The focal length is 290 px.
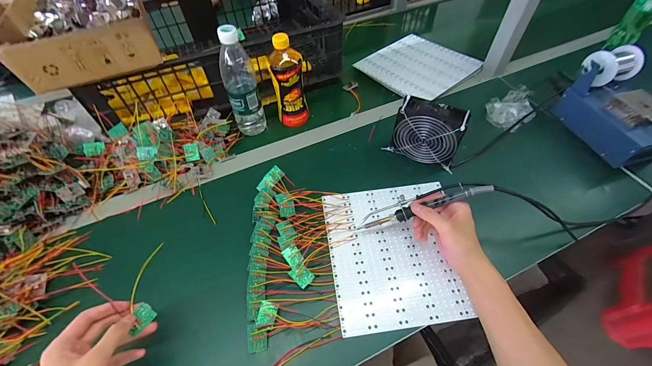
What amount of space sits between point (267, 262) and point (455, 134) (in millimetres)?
386

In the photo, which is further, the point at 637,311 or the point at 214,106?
the point at 637,311

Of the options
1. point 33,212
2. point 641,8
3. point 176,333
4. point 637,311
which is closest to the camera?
point 176,333

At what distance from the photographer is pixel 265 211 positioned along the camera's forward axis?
0.508m

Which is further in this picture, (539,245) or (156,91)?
(156,91)

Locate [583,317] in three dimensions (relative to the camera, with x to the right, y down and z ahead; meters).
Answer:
(0.986, 0.514, 1.101)

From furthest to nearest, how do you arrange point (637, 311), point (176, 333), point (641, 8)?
point (637, 311)
point (641, 8)
point (176, 333)

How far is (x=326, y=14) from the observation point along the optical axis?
0.728 metres

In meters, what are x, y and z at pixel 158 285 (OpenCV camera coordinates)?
(-0.266, 0.163, 0.458)

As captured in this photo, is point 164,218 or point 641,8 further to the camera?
point 641,8

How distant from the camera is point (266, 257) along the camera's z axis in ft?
1.537

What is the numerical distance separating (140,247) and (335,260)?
33.5 centimetres

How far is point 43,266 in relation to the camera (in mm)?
463

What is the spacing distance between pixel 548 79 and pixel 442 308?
2.008 ft

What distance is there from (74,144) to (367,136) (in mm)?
622

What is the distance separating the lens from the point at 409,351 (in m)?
0.580

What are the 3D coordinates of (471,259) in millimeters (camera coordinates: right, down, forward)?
(211, 110, 416)

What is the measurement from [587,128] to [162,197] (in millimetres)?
856

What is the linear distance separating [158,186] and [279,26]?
66.5 cm

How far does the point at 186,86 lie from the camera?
2.182ft

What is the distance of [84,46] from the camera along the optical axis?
47.0 cm

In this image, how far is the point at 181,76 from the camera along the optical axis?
0.665 m

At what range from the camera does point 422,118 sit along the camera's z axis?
52.5 cm
